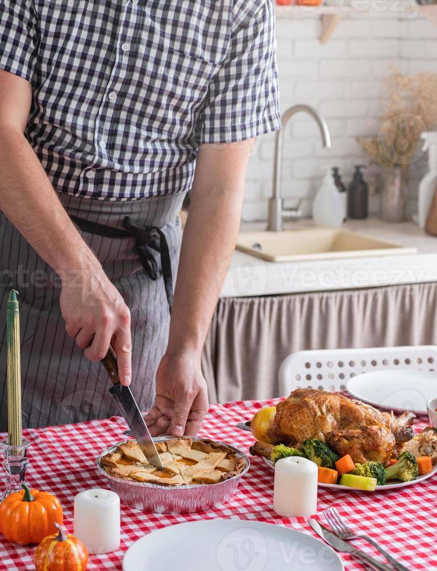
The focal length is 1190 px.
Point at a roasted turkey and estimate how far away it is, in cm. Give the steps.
Pixel: (341, 425)
Opposite edges: (276, 411), (411, 437)
Apparent size = sqrt((411 - 276)^2 + (437 - 411)^2) = 137 px
True size: about 22.1 cm
Depth = focal length * true size / apparent size = 1190 * 22.1 / 137 = 192.0 cm
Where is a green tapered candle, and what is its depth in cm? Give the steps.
Pixel: (14, 371)
Opposite edges: (11, 289), (15, 446)
Apparent size = sqrt((15 - 11)^2 + (446 - 289)^2) = 157 px
True size: about 21.8 cm
Depth = focal length * true size / apparent size = 1190 * 21.8 / 157 = 165.2 cm
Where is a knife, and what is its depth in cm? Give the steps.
Pixel: (130, 410)
Opposite edges: (106, 354), (159, 467)
Apparent size = sqrt((159 - 106)^2 + (467 - 354)^2) = 125 px
True size: about 19.7 cm
Depth = focal length * true size / apparent size = 1190 * 19.7 / 125 = 187.5 cm
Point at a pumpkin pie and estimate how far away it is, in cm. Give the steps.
Pixel: (175, 462)
Opposite edges: (101, 462), (244, 461)
Apparent size = sqrt((244 - 101)^2 + (462 - 461)^2) = 143 px
True size: about 21.8 cm
Depth = focal length * true size / apparent size = 1190 * 21.8 / 143 = 181.4 cm
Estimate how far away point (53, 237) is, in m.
1.985
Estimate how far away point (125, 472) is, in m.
1.766
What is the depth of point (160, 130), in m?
2.348
